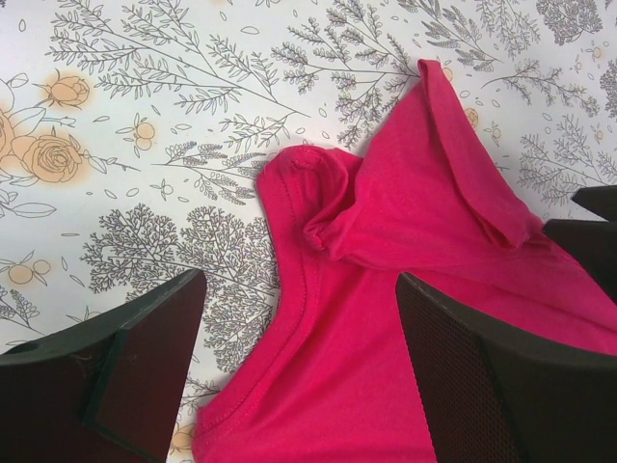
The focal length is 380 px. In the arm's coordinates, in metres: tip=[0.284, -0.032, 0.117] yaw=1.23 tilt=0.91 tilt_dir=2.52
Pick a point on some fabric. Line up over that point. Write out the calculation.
Fabric: pixel (324, 391)
Going straight down, the gripper lands at: (247, 261)
Offset right in the image ≈ 0.054 m
Offset up in the image ≈ -0.091 m
Image right, in the arm's axes = (cos(yaw), sin(yaw)) = (cos(1.23), sin(1.23)) = (0.334, 0.942)
Image up, in the arm's axes = (-sin(yaw), cos(yaw)) = (-0.942, 0.334)
Move = offset right × image right + offset up × image up = 0.054 × (0.334, 0.942) + (-0.091) × (-0.942, 0.334) = (0.104, 0.020) m
New position = tip + move = (0.284, -0.032) + (0.104, 0.020) = (0.388, -0.012) m
Distance to move = √(0.104² + 0.020²) = 0.106 m
Already lined up (within 0.02 m)? 0.106 ≥ 0.02, so no
